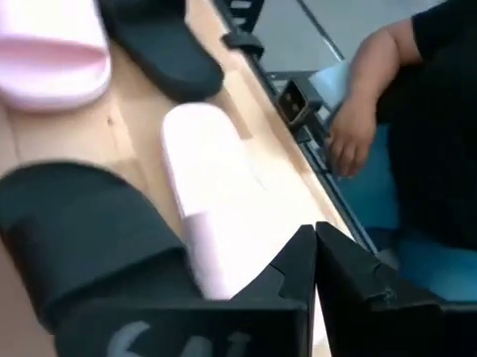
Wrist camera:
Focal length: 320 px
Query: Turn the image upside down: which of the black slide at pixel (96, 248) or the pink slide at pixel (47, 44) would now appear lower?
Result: the pink slide
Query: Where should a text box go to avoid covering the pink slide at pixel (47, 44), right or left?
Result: right
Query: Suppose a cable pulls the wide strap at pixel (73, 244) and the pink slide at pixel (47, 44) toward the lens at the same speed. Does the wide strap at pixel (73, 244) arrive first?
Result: yes
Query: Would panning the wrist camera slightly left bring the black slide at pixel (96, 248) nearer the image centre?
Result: yes
